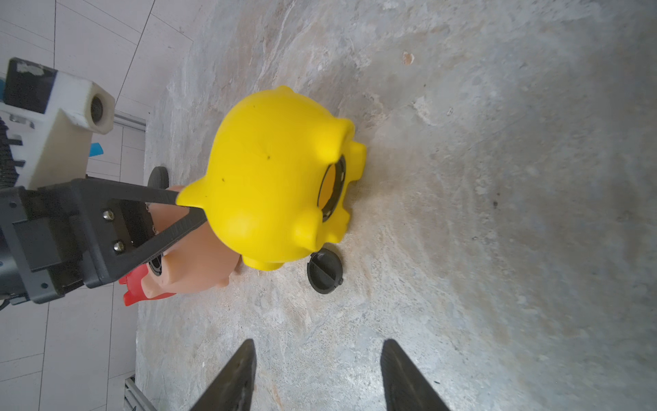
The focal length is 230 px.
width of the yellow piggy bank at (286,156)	0.106 metres
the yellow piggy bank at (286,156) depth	0.122 metres
